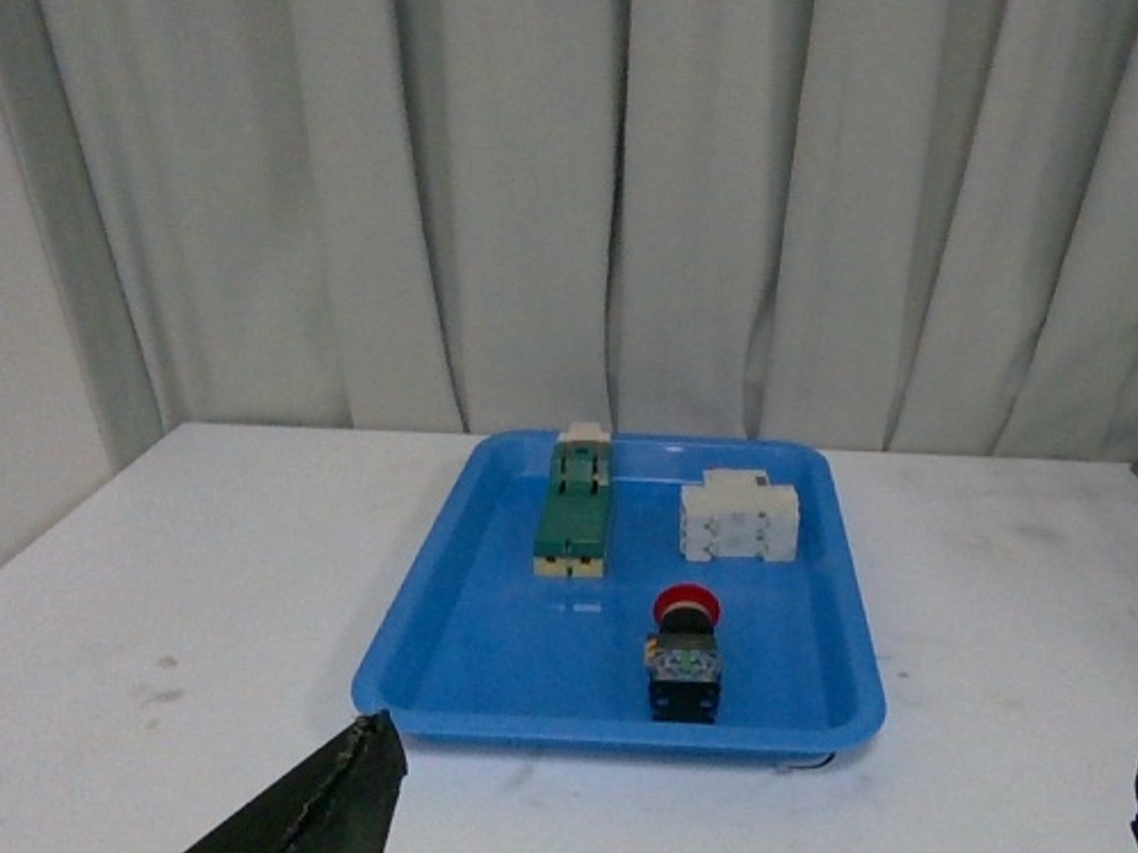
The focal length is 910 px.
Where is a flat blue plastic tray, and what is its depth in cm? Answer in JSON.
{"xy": [514, 657], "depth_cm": 50.9}
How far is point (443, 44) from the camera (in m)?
0.574
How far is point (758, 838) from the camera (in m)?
0.412
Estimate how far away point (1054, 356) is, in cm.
68.2
